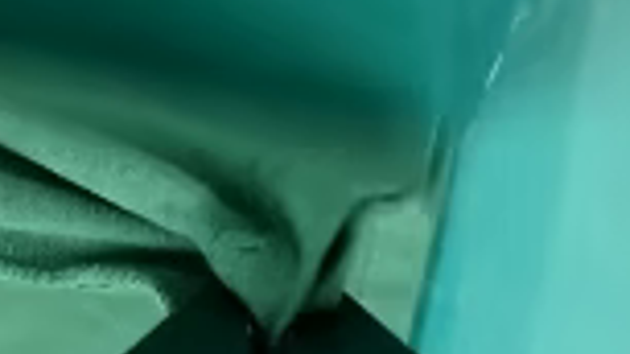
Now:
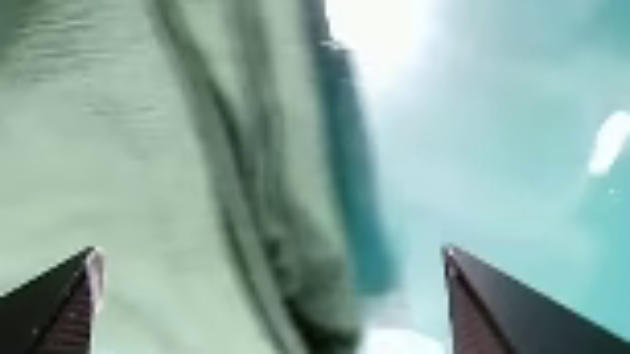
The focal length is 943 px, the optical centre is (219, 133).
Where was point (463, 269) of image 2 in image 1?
on the gripper
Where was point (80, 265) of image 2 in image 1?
on the gripper
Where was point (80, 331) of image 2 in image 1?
on the gripper
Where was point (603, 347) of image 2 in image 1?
on the gripper
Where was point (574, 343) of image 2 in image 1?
on the gripper
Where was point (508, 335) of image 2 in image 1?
on the gripper
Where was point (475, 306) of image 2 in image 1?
on the gripper
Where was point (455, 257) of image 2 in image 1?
on the gripper
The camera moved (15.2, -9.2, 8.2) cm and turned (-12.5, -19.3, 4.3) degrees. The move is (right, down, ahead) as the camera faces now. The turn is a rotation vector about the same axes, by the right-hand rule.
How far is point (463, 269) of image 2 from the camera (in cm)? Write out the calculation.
In image 1: it moves with the camera, so can't triangulate
Depth by eye ≈ 15.4 cm
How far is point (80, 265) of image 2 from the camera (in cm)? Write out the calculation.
In image 1: it moves with the camera, so can't triangulate
Depth by eye ≈ 15.8 cm
